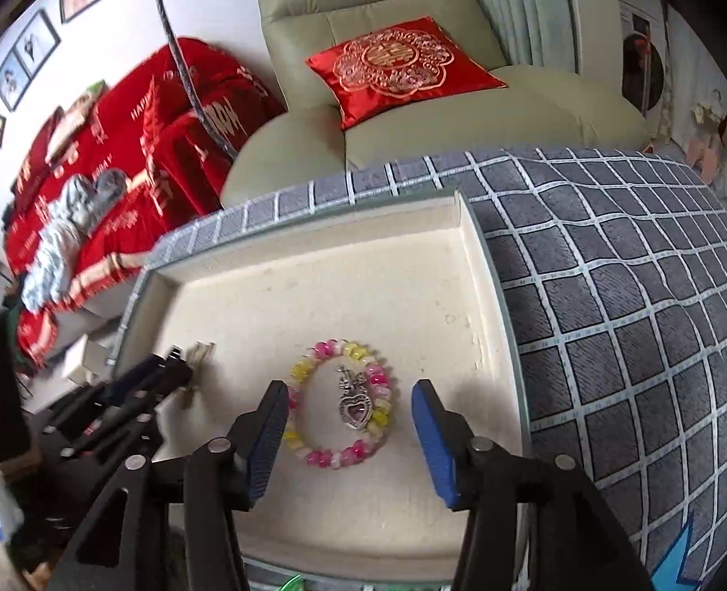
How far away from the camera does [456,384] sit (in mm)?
146

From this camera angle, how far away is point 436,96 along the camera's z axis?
1.787ft

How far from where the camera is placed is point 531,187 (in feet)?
0.689

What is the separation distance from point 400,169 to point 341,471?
0.253 meters

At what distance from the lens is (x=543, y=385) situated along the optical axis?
132 mm

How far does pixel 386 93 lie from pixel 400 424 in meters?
0.669

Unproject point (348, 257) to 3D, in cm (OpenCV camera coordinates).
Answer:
(-1.1, -2.8, 21.5)

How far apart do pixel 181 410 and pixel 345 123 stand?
2.171ft

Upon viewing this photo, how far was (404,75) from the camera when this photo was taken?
0.551 meters

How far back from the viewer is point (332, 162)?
480 millimetres

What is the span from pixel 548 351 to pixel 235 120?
1.074 m

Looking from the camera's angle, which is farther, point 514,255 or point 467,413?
point 514,255

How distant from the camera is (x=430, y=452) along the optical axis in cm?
8.6

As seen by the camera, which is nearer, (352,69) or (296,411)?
(296,411)

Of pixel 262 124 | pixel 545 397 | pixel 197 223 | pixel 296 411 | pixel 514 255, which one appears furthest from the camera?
pixel 262 124

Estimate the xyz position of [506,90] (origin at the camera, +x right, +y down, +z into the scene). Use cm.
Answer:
(33.2, -47.3, 50.3)

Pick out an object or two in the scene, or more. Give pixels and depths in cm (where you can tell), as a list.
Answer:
- tray (405, 283): 18.9 cm
- grey checked cloth (623, 322)
- silver heart pendant (355, 406): 14.8 cm

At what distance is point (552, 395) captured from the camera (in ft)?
0.418
